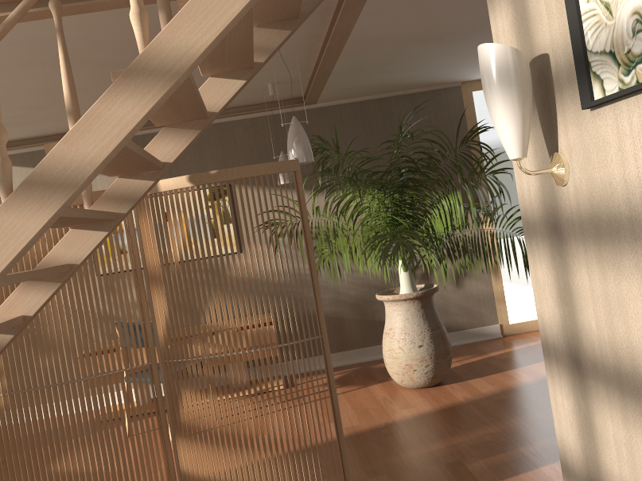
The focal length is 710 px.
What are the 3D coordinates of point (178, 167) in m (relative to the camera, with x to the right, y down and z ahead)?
(-1.29, -0.66, 6.34)

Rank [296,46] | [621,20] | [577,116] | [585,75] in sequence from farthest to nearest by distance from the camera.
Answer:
[296,46]
[577,116]
[585,75]
[621,20]

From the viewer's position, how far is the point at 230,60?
2599 mm

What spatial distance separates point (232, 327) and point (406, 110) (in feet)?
13.3

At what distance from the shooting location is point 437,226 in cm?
511

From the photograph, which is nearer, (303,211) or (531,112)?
(531,112)

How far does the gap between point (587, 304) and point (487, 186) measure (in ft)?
10.5

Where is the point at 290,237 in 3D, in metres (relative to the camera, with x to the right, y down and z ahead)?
(-0.24, -0.03, 5.47)

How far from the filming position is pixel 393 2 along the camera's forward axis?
3.61m

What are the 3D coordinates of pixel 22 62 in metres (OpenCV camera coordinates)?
(-1.64, -0.98, 3.82)

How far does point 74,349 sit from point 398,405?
262 cm

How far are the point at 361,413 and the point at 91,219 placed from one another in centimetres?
294

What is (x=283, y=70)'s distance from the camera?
5129 millimetres

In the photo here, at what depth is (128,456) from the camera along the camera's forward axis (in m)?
3.02

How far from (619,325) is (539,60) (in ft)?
2.09

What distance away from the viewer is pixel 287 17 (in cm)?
276

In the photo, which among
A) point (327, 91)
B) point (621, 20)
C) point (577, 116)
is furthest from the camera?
point (327, 91)

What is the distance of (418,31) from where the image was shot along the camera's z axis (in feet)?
14.1

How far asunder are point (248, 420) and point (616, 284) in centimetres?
189

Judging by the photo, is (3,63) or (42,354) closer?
(42,354)

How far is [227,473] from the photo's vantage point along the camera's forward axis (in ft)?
9.90

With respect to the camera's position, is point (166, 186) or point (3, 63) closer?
point (166, 186)

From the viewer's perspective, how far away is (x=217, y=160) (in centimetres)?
637
